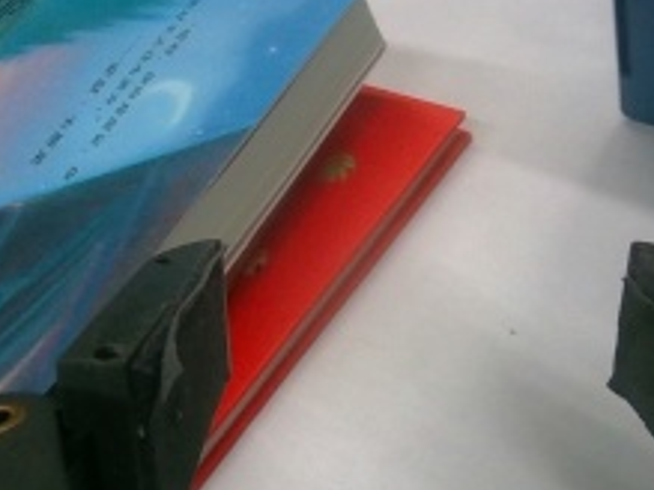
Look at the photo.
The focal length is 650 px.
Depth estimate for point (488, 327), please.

15.3 centimeters

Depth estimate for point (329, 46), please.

17.2 centimeters

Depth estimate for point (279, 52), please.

17.3 centimeters

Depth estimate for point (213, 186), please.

15.9 centimeters

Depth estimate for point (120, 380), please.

6.8 centimeters

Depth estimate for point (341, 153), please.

19.1 centimeters

